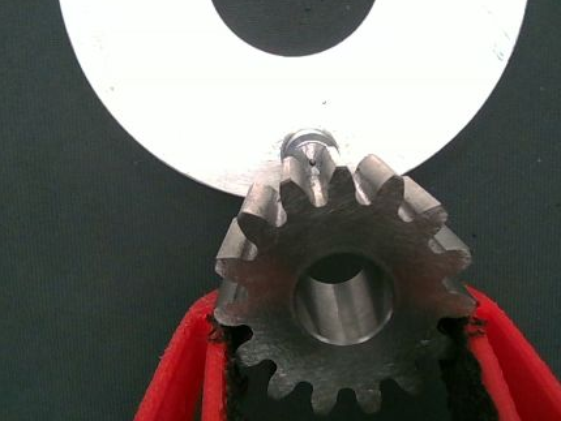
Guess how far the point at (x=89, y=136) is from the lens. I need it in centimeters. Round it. 16 centimeters
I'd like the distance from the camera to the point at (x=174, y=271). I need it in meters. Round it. 0.17 meters
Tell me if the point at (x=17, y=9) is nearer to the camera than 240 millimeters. Yep
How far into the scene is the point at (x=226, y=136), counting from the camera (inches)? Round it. 6 inches
